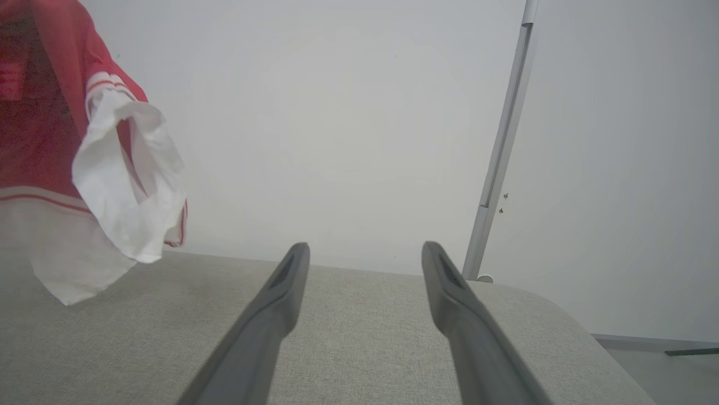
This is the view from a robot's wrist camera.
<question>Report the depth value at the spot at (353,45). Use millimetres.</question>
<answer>Maybe 533 millimetres.</answer>
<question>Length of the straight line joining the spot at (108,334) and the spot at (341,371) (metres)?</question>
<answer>Around 0.256 metres, point to point.</answer>
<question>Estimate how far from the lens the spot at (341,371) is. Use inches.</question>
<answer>The depth is 10.9 inches.</answer>
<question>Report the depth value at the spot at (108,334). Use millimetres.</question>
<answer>That's 290 millimetres.</answer>
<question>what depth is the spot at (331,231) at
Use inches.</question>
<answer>Depth: 26.0 inches.</answer>
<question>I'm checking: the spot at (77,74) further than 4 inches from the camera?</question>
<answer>yes</answer>
